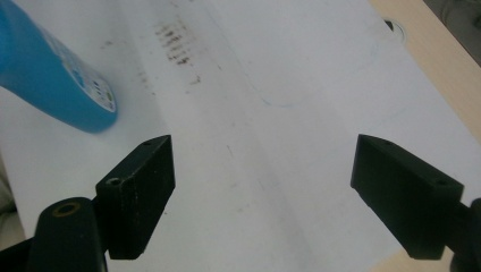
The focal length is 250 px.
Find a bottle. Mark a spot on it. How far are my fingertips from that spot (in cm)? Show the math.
Where the fingertips would meet: pixel (259, 150), depth ≈ 11.2 cm
Bottle: pixel (45, 75), depth ≈ 19.0 cm
Ahead = object depth - fingertip depth = 19.0 - 11.2 = 7.8 cm
Right of the fingertips ≈ -16.0 cm
Down from the fingertips ≈ -5.4 cm
Distance = √(ahead² + right² + down²) = √(7.8² + (-16.0)² + (-5.4)²) = 18.6 cm
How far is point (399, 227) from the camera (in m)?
0.08
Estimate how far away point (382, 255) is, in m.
0.26
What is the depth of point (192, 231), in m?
0.26
